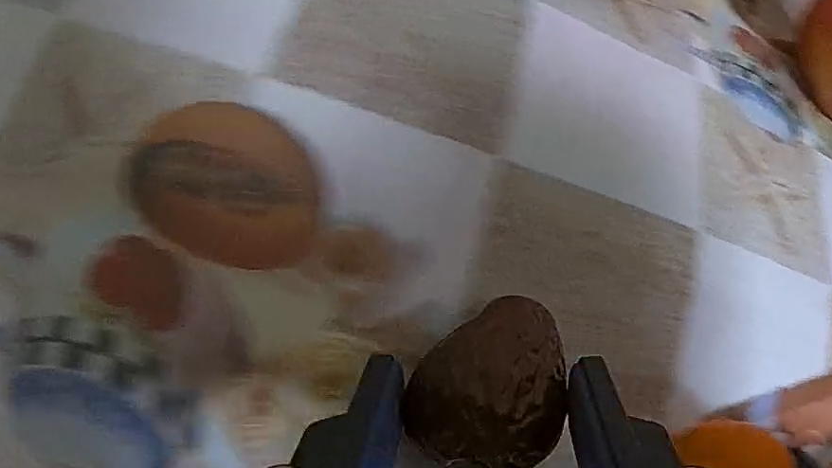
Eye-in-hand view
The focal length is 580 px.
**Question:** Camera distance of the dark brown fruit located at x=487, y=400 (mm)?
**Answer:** 112 mm

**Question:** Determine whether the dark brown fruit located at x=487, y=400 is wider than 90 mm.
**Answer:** no

